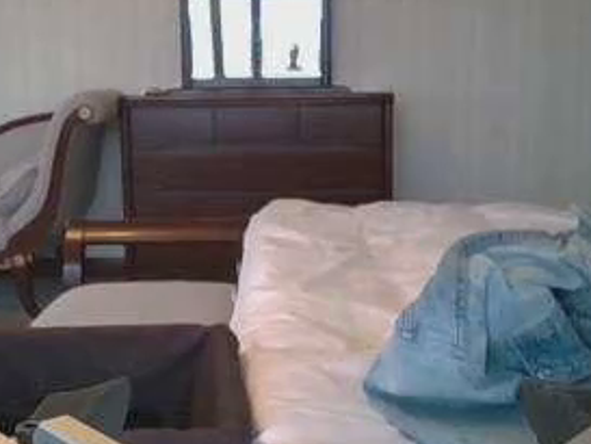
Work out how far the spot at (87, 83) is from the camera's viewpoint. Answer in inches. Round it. About 159 inches.
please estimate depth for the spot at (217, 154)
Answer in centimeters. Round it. About 362 centimeters.
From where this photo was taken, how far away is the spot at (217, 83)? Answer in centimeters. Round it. About 402 centimeters.
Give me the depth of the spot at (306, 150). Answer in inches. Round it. About 143 inches.
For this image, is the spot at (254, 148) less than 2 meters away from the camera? No.
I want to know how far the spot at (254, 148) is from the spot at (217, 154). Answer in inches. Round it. About 6 inches.
